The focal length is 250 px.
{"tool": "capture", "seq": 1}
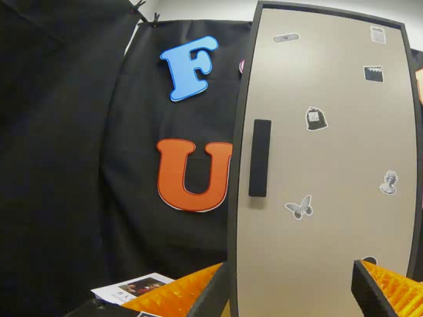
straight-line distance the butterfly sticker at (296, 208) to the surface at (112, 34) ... 1.066 m
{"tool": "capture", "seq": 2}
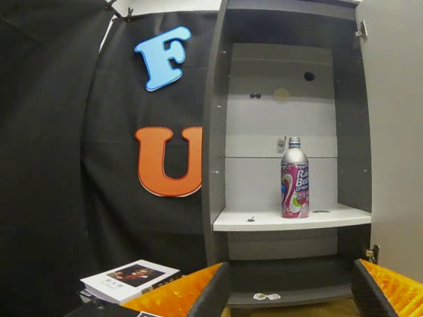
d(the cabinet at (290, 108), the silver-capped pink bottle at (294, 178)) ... 0.334 m
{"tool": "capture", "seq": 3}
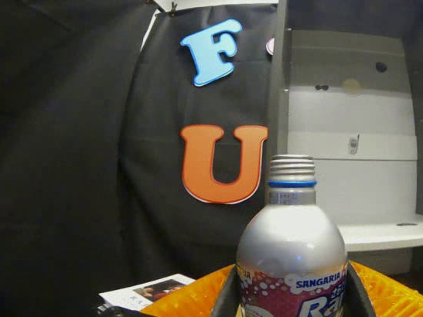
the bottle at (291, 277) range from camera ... 0.094 m
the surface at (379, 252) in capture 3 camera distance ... 0.447 m
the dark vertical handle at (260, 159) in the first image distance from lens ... 0.420 m
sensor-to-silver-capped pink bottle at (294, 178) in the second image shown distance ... 0.491 m
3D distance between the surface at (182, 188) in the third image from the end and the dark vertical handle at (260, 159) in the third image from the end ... 0.528 m
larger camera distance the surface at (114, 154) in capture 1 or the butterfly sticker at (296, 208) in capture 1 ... the surface at (114, 154) in capture 1
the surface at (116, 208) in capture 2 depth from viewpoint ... 0.933 m
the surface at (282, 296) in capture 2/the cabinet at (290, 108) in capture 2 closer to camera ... the surface at (282, 296) in capture 2
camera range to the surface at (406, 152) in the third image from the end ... 0.367 m
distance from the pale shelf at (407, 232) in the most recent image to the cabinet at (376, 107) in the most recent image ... 0.387 m
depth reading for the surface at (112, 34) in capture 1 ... 0.909 m
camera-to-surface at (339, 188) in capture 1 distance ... 0.392 m
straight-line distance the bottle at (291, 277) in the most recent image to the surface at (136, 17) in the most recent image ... 1.162 m
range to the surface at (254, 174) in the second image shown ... 0.724 m
